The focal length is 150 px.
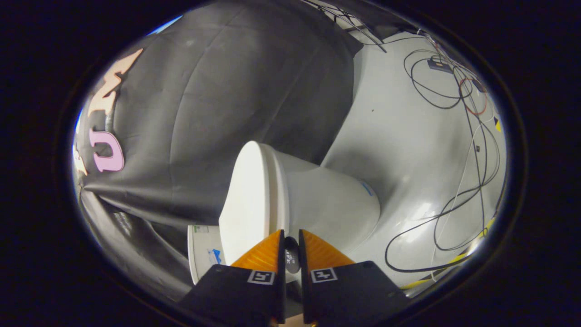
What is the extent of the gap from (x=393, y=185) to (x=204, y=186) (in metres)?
0.63

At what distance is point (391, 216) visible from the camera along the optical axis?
0.26 metres

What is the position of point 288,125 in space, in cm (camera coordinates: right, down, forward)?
(-1.8, -14.7, 44.2)

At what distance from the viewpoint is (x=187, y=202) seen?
52.2cm

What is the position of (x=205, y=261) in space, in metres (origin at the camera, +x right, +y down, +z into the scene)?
(-0.291, 0.355, 0.303)

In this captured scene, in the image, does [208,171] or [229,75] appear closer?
[229,75]

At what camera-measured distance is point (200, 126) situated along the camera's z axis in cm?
36.9

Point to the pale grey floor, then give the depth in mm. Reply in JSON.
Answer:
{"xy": [408, 150], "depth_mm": 248}

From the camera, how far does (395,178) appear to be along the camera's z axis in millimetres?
275

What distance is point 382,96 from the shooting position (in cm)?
30.5

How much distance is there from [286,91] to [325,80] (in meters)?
0.13

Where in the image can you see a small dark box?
(439, 66)

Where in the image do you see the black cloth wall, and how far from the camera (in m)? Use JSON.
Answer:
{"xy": [227, 100], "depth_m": 0.347}

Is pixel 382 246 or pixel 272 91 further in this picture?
pixel 272 91

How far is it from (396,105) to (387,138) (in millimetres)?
105

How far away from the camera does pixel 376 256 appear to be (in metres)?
0.25

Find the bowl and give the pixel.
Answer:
(331, 204)

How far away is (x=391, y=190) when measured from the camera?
0.28m

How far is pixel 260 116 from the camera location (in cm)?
40.4

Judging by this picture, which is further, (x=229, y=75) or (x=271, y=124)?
(x=271, y=124)

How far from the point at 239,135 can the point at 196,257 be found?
496 millimetres

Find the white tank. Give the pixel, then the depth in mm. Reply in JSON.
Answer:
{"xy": [204, 254], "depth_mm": 323}
